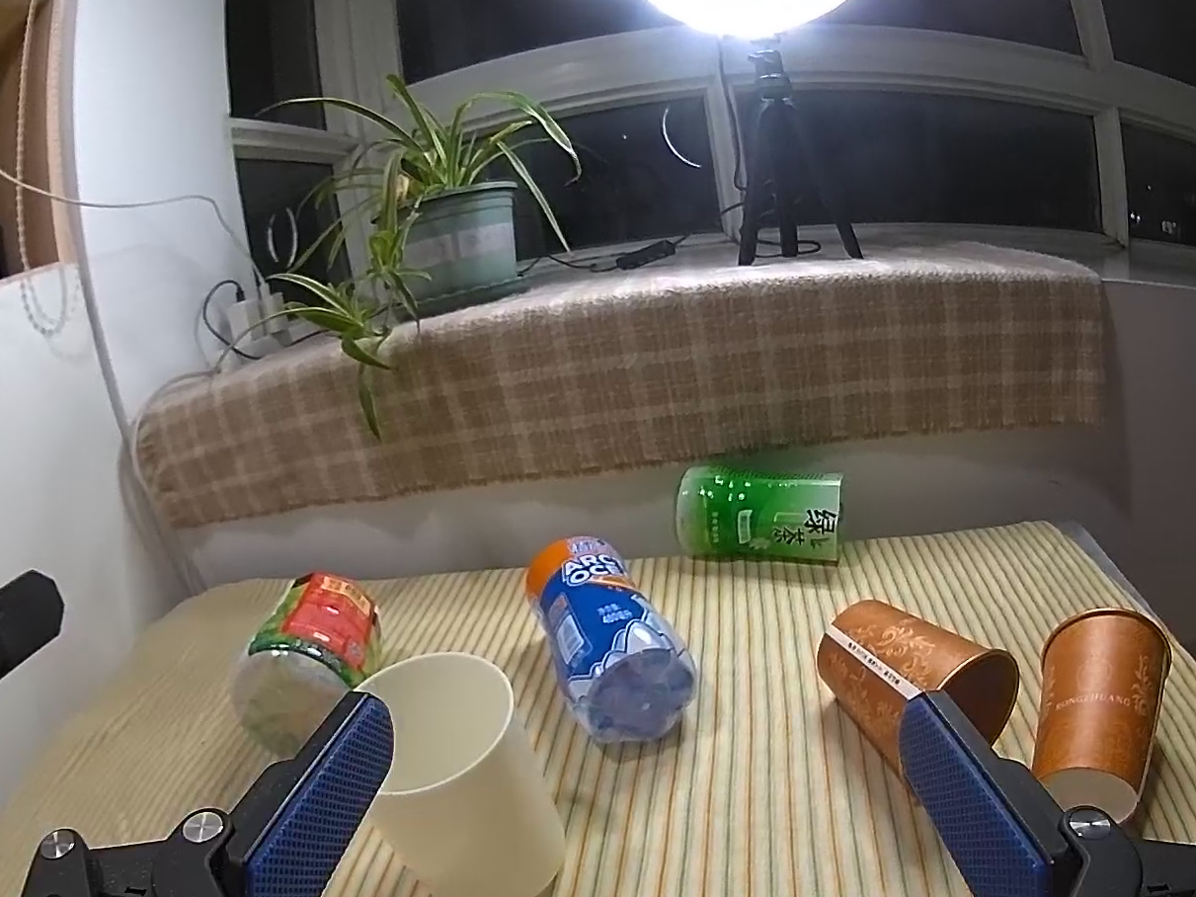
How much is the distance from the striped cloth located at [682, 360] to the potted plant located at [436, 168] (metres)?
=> 0.328 metres
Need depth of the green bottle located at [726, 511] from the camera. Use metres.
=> 0.417 metres
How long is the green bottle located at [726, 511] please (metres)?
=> 0.114 metres
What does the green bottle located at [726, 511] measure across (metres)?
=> 0.059 metres
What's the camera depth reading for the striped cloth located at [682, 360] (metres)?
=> 0.425 metres
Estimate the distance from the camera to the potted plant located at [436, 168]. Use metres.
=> 0.493 metres
